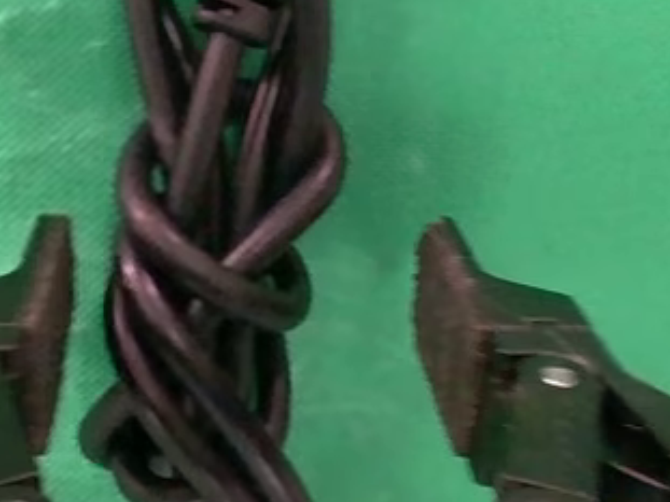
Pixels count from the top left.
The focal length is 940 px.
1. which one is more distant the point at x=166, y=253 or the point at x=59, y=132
the point at x=59, y=132
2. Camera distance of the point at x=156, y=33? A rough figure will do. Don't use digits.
one hundred fifty-one millimetres
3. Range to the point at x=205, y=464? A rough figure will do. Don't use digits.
one hundred fifty-two millimetres
